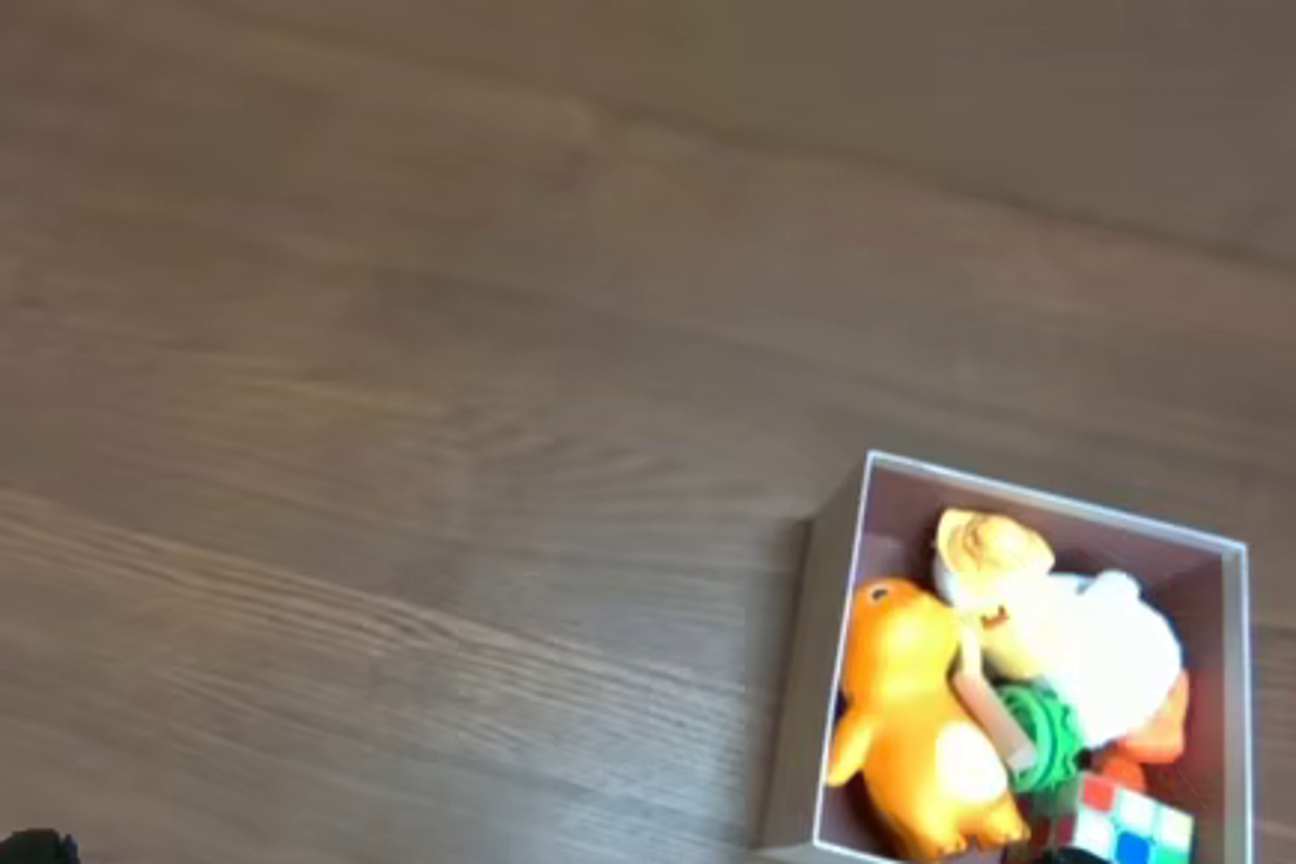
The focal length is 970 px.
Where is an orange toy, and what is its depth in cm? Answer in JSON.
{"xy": [907, 740], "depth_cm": 45.7}
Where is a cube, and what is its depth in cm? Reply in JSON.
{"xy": [1094, 817], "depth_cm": 45.0}
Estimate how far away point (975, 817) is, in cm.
44.5
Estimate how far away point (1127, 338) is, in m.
0.619
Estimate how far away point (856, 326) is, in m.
0.609
